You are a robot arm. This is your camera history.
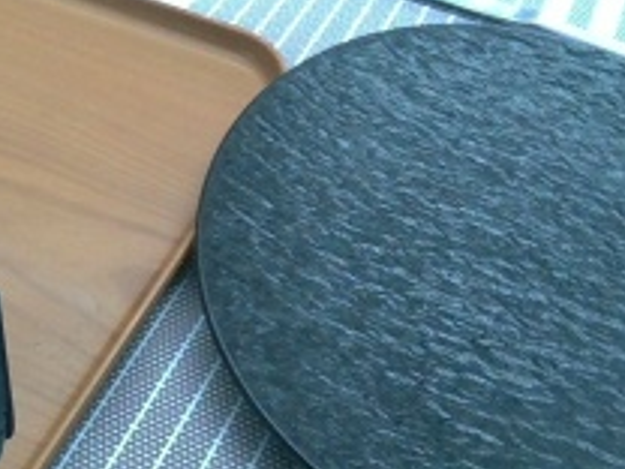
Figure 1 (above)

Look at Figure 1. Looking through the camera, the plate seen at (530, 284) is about 224 millimetres away.
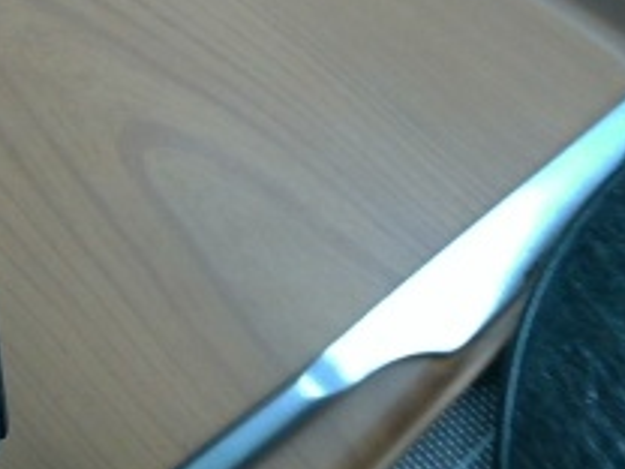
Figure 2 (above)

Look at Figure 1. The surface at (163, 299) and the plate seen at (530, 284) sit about 124 millimetres from each other.
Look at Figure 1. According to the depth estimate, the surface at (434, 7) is 325 millimetres from the camera.
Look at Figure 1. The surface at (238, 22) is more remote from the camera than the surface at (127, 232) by 76 millimetres.
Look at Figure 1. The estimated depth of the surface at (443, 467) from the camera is 181 millimetres.
